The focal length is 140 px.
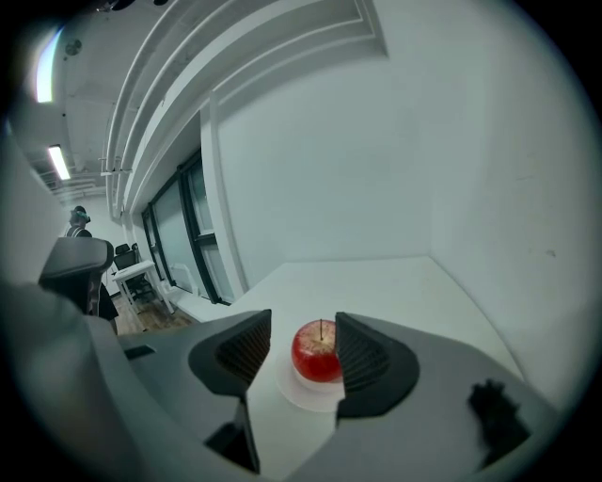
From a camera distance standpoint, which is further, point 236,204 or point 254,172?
point 236,204

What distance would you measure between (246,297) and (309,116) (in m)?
0.708

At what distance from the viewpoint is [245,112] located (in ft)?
1.806

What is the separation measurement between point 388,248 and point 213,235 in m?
1.387

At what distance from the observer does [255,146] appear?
0.582 metres

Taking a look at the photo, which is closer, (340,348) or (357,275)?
(340,348)

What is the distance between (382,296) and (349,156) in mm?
467

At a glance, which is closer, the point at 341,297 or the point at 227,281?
the point at 341,297

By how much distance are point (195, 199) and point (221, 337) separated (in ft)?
5.837

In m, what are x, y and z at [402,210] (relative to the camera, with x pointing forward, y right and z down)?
(0.440, 0.355, -0.105)

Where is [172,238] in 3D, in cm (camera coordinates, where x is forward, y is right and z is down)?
(175.4, -202.9, -1.7)

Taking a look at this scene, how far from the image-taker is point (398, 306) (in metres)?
0.255

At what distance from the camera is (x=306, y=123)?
478 mm

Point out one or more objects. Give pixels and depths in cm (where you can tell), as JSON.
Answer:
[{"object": "plate", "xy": [303, 394]}, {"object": "apple", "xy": [317, 353], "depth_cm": 13.7}]

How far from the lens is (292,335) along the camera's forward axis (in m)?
0.244

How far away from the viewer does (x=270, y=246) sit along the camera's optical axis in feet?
2.251

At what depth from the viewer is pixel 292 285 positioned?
0.440m

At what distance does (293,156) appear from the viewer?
53.2cm
